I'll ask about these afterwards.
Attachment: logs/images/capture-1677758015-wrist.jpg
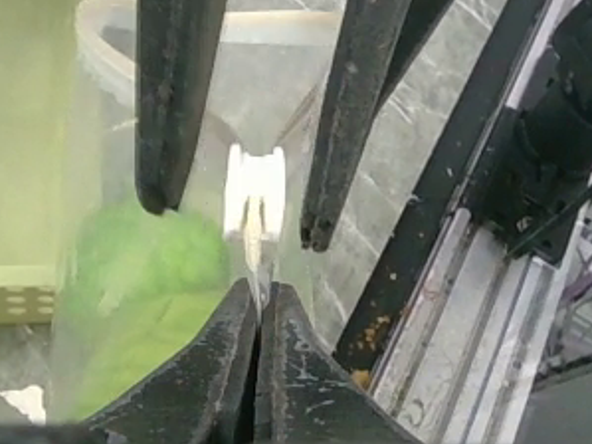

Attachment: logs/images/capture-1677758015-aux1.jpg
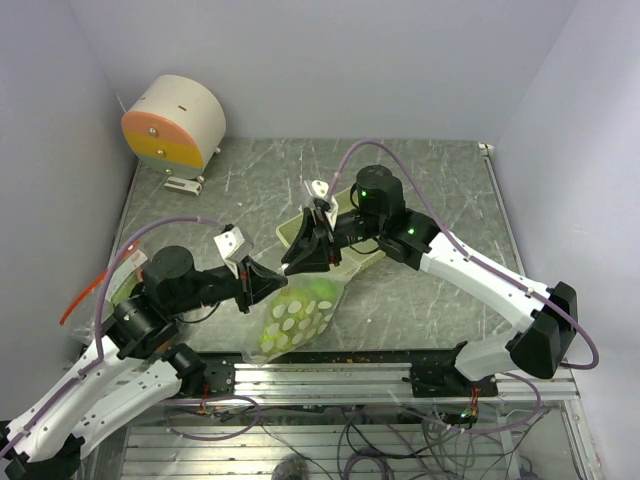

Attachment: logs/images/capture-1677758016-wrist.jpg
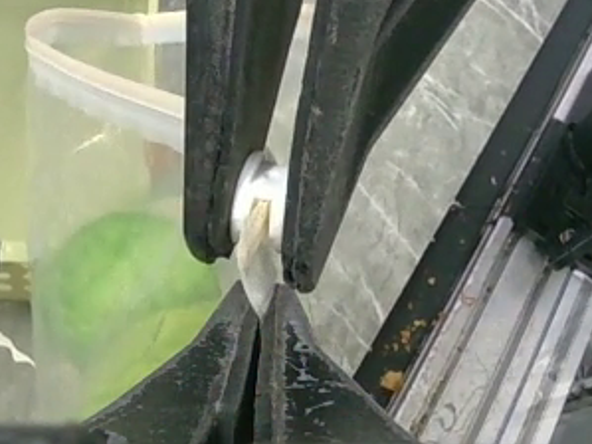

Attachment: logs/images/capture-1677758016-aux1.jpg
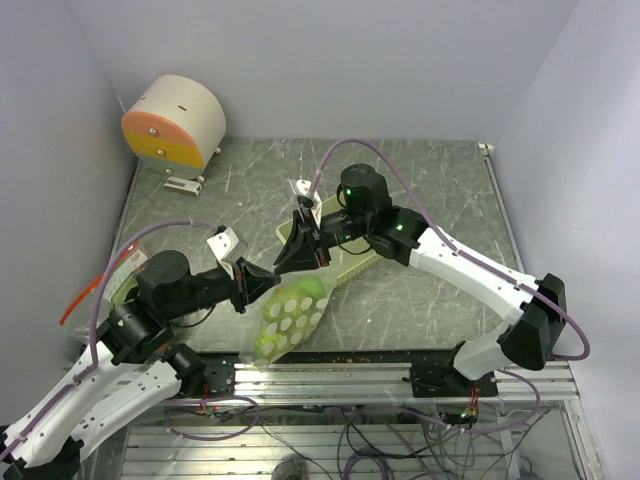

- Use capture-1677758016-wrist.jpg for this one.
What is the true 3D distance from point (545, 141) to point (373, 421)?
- Around 53.6 cm
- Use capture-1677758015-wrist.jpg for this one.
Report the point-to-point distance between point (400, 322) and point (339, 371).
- Around 39.4 cm
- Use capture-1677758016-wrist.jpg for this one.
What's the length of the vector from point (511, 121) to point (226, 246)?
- Around 50.4 cm
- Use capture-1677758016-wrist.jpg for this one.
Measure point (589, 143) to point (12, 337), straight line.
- Around 39.6 cm
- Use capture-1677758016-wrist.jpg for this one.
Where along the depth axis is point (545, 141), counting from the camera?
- Around 58.5 cm
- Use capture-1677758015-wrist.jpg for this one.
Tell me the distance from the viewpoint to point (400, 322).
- Around 49.1 cm
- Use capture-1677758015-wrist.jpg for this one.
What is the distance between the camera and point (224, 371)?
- Around 10.4 cm
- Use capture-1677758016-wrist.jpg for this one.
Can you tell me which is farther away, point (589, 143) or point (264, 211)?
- Point (589, 143)
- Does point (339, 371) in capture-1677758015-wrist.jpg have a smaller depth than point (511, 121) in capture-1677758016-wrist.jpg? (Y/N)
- Y
